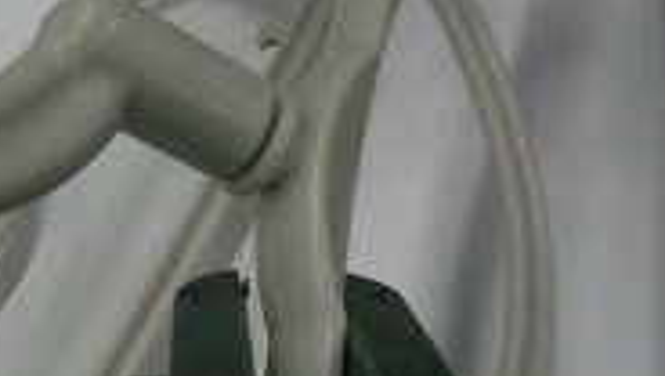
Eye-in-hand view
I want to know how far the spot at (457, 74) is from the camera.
29.1 cm
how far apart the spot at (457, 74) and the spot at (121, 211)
12.9 cm
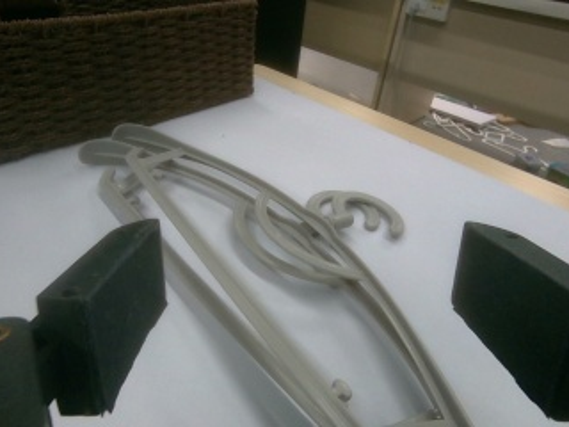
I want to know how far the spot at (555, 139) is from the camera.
218.2 cm
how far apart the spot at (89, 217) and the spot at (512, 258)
31.1 cm
